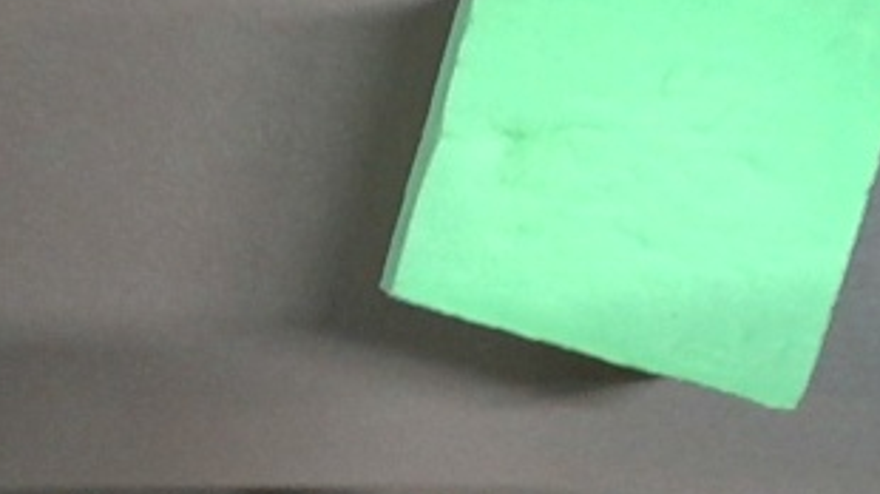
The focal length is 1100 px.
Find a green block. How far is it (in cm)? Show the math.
Pixel: (668, 97)
Endpoints: (437, 83), (863, 206)
Apparent size = √((863 − 437)² + (206 − 83)²) = 443 px
Actual size ≈ 6.1 cm
Depth = focal length × actual size ÷ apparent size = 1100 × 6.1 ÷ 443 = 15.1 cm
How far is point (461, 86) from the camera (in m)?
0.152
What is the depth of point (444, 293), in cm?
15.6
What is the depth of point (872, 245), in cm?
20.7
